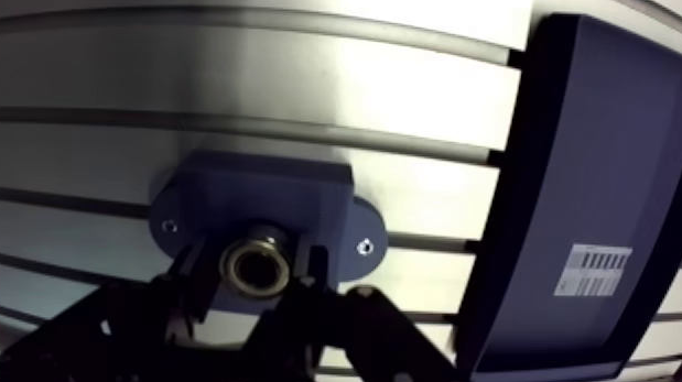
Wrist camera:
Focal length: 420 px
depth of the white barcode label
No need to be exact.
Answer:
Approx. 0.22 metres
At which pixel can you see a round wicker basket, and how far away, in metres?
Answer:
Not in frame
